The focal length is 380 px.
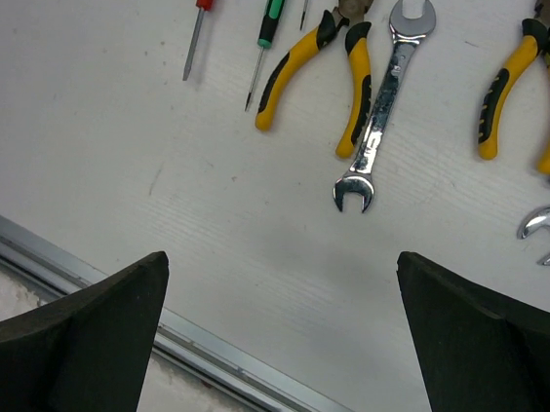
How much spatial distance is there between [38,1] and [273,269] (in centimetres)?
29.6

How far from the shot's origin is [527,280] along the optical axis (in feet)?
0.83

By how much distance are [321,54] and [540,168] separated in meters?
0.17

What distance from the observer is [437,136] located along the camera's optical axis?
263 millimetres

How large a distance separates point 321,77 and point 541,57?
149 mm

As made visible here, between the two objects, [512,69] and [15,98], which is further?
[15,98]

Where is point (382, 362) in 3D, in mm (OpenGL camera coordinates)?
(77, -112, -270)

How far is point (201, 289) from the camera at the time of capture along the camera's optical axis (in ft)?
0.97

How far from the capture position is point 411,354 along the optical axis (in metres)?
0.27

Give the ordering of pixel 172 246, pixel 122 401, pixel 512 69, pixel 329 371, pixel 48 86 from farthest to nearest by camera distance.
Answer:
pixel 48 86, pixel 172 246, pixel 329 371, pixel 512 69, pixel 122 401

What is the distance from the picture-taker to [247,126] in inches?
11.37

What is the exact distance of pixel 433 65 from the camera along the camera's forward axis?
0.26 m

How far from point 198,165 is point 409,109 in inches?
6.31

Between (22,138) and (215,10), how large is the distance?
0.634 ft

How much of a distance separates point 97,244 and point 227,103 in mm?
155

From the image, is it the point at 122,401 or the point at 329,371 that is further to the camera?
the point at 329,371

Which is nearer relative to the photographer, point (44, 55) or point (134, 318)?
point (134, 318)

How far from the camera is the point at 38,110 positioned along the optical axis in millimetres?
322

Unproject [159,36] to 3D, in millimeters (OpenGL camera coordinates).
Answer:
(-91, 134, -302)

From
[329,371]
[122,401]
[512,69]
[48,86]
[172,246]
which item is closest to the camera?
[122,401]

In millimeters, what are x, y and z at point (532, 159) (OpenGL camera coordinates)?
(174, 32, -252)

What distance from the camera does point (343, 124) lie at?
27.6cm

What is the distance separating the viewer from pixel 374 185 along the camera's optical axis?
27.1 centimetres
